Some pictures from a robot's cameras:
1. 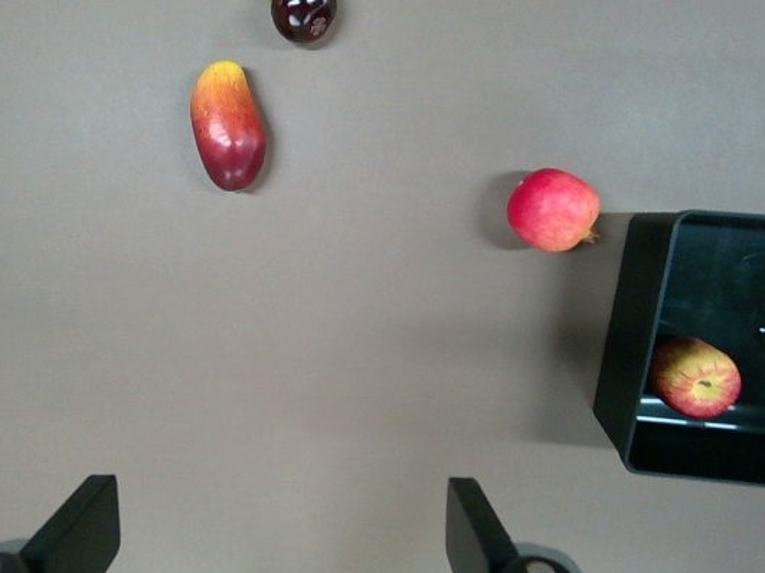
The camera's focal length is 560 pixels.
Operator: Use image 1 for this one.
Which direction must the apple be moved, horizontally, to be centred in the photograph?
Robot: left
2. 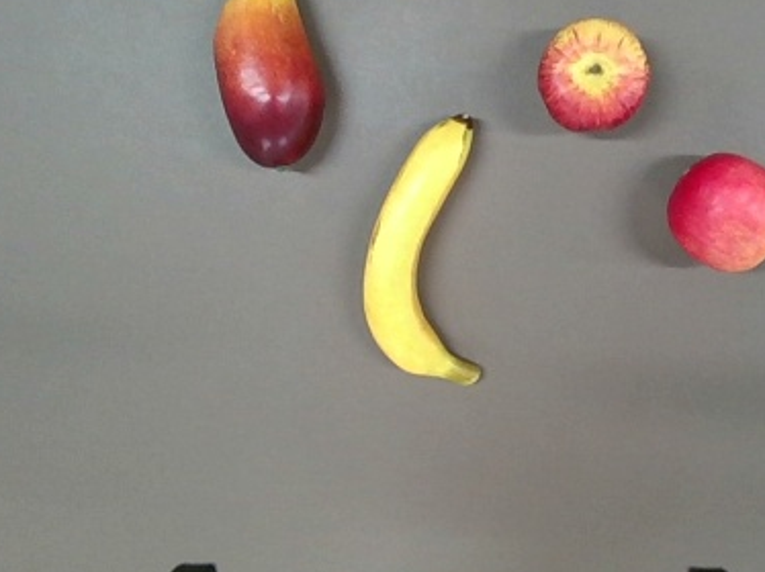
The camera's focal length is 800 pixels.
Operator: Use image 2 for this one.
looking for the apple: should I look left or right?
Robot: right
